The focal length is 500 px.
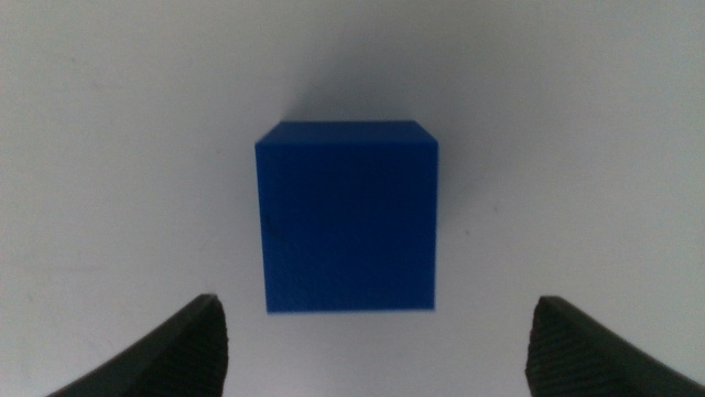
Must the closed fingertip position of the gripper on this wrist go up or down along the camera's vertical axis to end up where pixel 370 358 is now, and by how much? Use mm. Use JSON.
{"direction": "down", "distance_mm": 30}

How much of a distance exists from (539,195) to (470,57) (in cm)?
5.6

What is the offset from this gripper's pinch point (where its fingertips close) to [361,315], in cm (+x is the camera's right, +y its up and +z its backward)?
(-0.1, -1.2, -7.3)

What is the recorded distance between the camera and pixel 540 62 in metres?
0.17

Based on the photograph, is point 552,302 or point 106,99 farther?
point 106,99

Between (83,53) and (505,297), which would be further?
(505,297)

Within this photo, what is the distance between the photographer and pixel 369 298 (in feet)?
0.45

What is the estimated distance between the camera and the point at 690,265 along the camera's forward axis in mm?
187

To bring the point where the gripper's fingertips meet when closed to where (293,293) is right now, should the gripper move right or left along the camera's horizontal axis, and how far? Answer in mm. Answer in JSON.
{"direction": "left", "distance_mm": 21}

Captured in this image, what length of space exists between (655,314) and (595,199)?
0.05 m

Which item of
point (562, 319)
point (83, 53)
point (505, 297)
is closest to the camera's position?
point (562, 319)

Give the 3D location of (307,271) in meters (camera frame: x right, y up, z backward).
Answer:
(-0.010, -0.019, -0.135)

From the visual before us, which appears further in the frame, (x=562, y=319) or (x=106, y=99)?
(x=106, y=99)

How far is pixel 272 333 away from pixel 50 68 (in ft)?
0.40

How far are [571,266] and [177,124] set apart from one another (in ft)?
0.50

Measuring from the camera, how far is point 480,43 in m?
0.17

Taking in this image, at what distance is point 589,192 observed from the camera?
181mm

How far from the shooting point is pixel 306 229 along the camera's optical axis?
0.13 m

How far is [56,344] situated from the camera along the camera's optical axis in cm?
19.3

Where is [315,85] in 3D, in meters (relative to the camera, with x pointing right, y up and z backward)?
(-0.010, 0.040, -0.171)

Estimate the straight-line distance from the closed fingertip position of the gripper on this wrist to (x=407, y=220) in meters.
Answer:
0.03

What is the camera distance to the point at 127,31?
168mm

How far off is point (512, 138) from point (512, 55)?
0.03m

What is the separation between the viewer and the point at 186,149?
0.581 ft

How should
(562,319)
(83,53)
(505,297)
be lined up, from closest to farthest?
(562,319)
(83,53)
(505,297)

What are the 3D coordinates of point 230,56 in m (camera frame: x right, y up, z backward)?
(-0.039, 0.049, -0.170)
